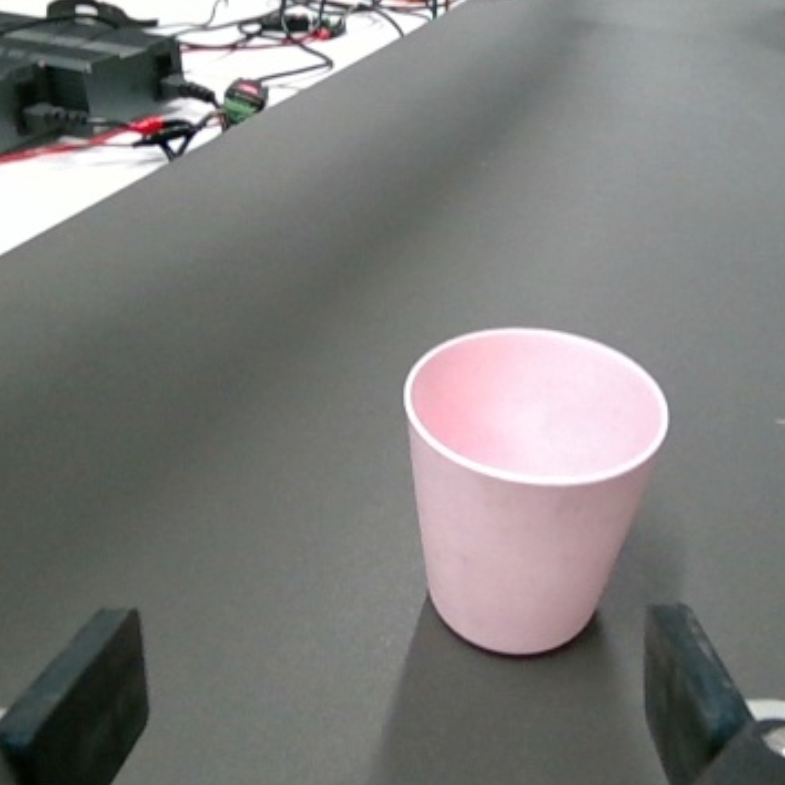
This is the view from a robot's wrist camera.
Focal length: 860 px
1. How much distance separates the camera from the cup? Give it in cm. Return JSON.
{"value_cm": 22.0}
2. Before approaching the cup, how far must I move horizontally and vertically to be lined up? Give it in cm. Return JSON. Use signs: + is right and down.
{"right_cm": 3.1, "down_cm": -2.0}
